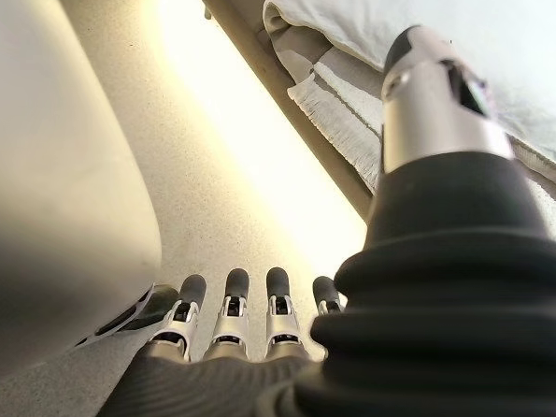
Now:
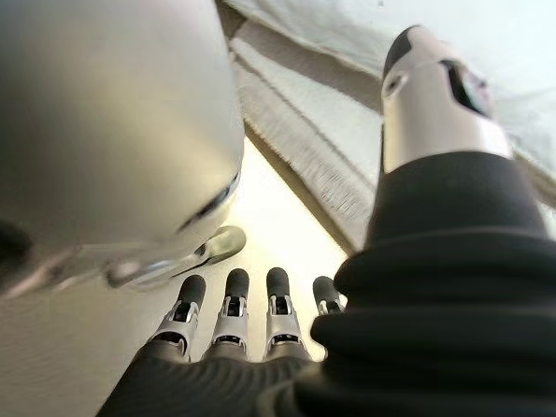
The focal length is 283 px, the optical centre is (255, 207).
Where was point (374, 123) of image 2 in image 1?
hidden
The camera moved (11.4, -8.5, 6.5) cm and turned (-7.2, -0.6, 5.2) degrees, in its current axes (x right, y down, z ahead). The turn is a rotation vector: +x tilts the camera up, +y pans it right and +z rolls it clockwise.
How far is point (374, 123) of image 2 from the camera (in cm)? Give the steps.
Match in image 1: hidden, so can't triangulate
Depth ≈ 36.5 cm
